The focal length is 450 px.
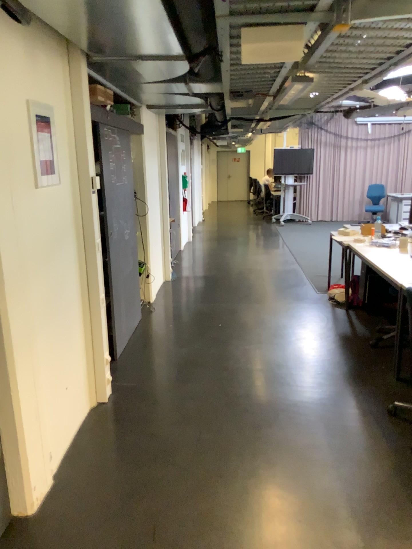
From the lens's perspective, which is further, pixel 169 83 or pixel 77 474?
pixel 169 83

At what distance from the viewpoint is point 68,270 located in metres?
2.62

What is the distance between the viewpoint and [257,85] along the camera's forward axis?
3.22m

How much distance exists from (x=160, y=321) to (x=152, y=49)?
2756 mm

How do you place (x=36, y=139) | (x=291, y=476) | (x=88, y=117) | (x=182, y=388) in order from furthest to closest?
(x=182, y=388) → (x=88, y=117) → (x=291, y=476) → (x=36, y=139)

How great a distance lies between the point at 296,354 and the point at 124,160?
217 centimetres

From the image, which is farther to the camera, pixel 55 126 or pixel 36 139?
pixel 55 126

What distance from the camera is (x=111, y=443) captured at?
2.64 meters

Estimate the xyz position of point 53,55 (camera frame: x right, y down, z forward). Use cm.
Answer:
(-80, -113, 239)

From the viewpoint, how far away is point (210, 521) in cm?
206

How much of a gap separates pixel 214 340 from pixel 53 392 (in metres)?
1.97

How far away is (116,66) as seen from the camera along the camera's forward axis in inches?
112

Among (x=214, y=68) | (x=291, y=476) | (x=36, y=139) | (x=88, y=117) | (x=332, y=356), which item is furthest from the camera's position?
(x=332, y=356)

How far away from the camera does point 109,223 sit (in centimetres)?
366

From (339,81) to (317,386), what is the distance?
2.19 meters

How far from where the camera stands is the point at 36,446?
2.15m

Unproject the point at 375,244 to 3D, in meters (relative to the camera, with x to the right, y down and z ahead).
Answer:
(1.73, -0.24, 4.61)

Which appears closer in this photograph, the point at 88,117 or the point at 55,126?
the point at 55,126

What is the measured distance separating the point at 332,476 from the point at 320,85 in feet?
8.78

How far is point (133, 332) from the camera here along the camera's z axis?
4.23 metres

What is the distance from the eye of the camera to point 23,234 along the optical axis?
201 cm

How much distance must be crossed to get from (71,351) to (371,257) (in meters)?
2.68

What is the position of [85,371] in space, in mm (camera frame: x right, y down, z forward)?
(-766, 659, 2908)
